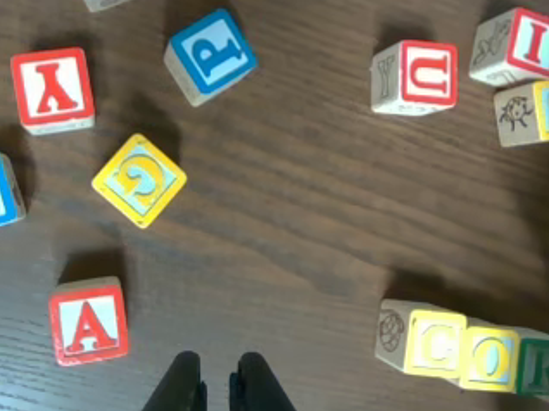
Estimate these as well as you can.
(1) Pulling the yellow cube at pixel [138, 182] toward the side edge of the photo it's closest to: right or left? Format: JSON
Solution: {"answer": "left"}
(2) Which side, left or right, should the arm veer to avoid clipping the yellow cube at pixel [138, 182]? Format: JSON
Solution: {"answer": "right"}
